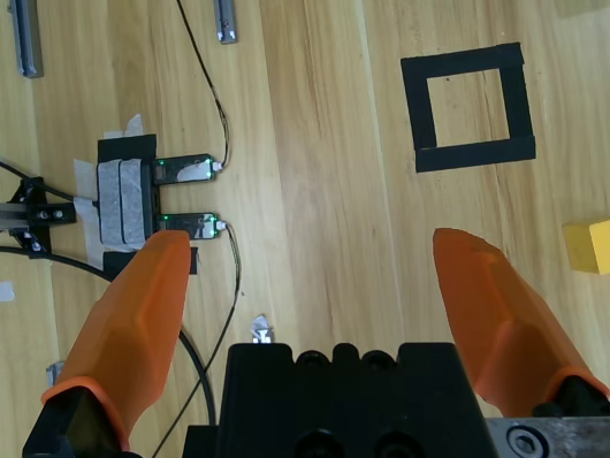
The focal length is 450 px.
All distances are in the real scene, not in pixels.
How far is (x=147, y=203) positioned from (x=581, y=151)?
0.38 meters

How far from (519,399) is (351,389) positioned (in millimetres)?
55

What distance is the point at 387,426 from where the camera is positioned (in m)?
0.07

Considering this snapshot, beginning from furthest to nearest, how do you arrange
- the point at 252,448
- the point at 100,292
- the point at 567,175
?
the point at 100,292 > the point at 567,175 > the point at 252,448

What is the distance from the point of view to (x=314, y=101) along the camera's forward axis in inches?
15.77

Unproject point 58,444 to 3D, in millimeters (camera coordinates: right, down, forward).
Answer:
(-42, 36, 75)

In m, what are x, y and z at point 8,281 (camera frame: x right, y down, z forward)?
(-0.281, 0.050, 0.418)

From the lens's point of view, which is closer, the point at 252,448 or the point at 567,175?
the point at 252,448

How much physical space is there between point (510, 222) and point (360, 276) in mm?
137

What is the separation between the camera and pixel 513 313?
0.11 metres

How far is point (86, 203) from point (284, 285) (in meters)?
0.20

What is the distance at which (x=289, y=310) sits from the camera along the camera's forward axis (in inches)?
15.84

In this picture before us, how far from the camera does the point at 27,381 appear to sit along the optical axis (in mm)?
417

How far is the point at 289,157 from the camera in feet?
1.32

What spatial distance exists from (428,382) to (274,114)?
1.161 ft

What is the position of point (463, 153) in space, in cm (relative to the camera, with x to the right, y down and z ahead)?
(13.7, -6.6, 39.3)

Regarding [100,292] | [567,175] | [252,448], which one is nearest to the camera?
[252,448]

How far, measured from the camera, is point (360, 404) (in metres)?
0.07

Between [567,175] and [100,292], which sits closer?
[567,175]

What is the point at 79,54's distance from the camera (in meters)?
0.41

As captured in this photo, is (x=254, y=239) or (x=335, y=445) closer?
(x=335, y=445)

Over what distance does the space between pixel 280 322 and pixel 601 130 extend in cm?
32.3

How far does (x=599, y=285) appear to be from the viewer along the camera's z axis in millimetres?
386
